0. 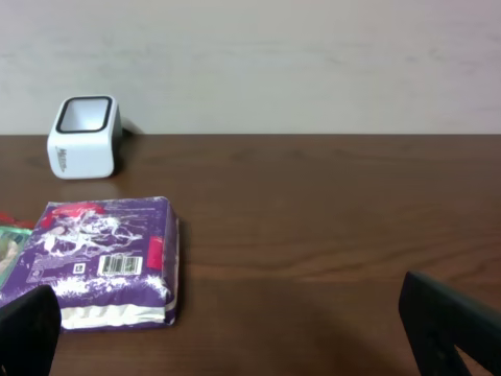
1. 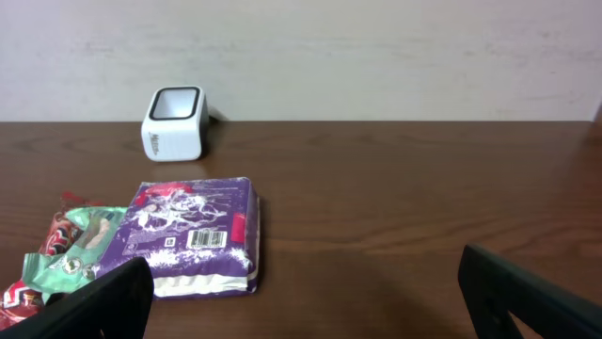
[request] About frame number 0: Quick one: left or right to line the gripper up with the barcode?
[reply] left
